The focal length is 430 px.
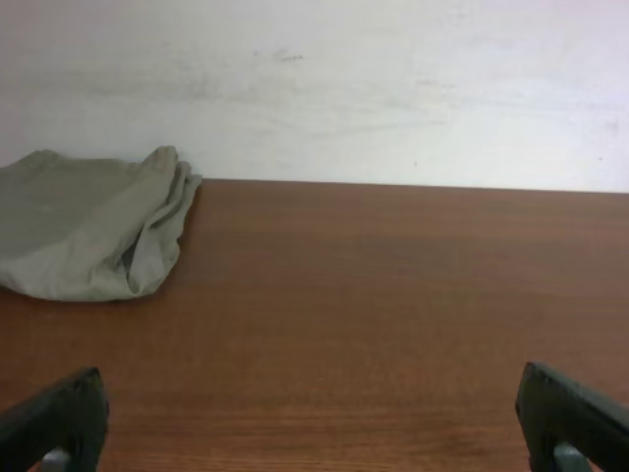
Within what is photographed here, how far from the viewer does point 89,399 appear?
87mm

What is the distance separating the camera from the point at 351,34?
531 millimetres

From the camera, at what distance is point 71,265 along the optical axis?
37.5cm

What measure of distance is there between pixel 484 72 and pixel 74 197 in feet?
1.765

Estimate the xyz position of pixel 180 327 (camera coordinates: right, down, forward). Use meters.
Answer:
(-0.113, 0.077, 0.359)

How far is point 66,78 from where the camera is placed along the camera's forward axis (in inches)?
22.18

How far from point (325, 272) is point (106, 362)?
0.213 metres

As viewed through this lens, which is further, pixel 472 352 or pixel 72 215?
pixel 72 215

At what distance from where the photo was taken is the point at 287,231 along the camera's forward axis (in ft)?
1.662

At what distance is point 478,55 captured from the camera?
1.773ft

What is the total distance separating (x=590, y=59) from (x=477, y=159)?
181 millimetres

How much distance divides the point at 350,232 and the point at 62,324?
12.09 inches

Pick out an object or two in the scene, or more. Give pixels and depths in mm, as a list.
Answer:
- white wall (421, 91): 564 mm

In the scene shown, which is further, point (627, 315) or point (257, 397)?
point (627, 315)

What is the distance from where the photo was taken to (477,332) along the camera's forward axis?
0.364 metres

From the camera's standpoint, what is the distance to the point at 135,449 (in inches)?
10.37

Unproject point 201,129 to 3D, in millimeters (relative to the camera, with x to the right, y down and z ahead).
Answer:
(-158, -149, 595)

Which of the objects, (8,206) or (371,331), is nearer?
(371,331)
